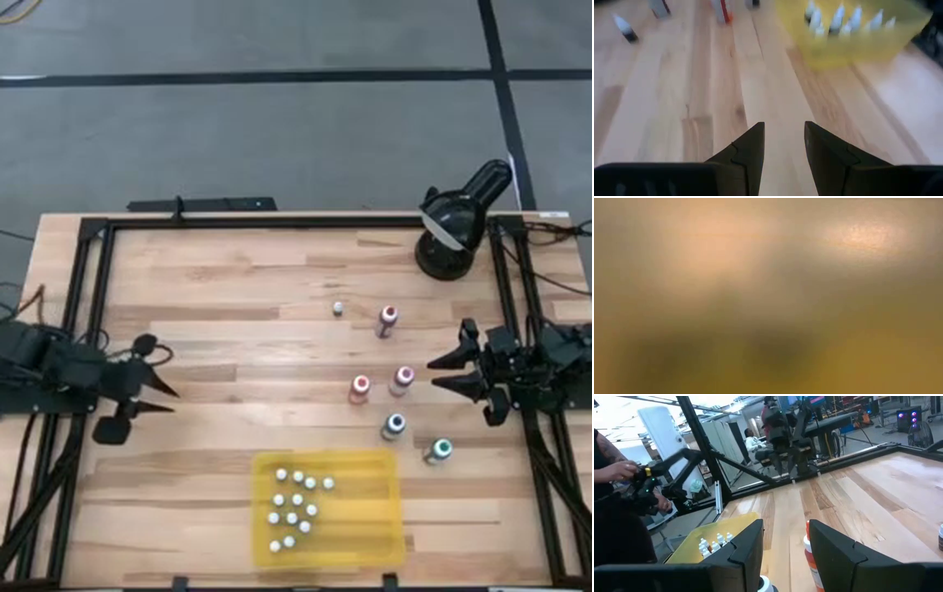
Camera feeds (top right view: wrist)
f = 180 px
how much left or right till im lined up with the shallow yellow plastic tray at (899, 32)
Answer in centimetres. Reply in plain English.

The lateral shift required before the jaws line up with the shallow yellow plastic tray at (899, 32) is 17.9 cm right.

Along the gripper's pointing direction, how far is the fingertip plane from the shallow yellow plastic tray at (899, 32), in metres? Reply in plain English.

The remaining forward travel before the fingers are even with the shallow yellow plastic tray at (899, 32) is 0.178 m.

